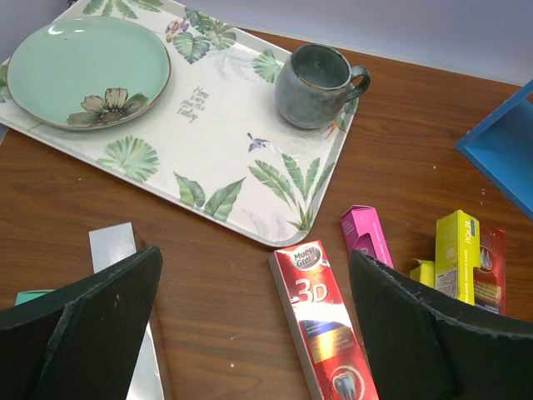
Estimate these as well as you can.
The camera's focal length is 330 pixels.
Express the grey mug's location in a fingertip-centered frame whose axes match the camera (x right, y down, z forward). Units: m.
(0.072, -0.199, 0.288)
